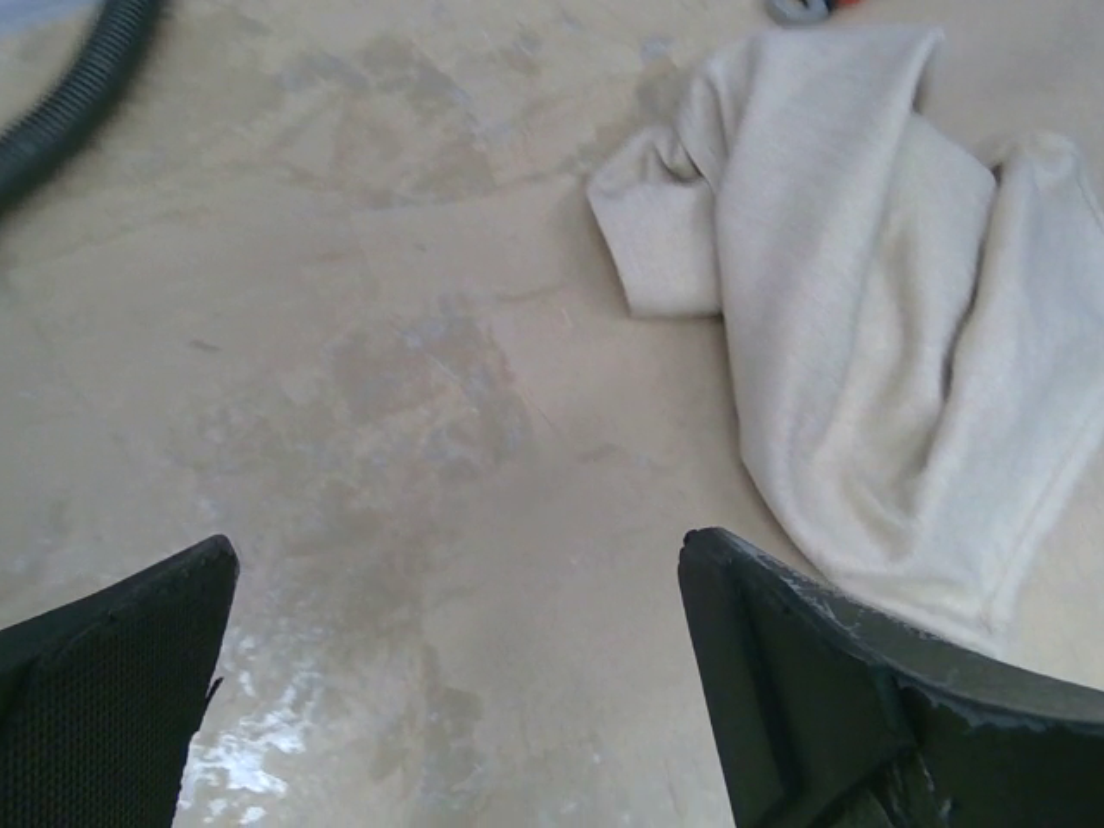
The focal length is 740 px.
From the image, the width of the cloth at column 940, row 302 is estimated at 26.3 centimeters.
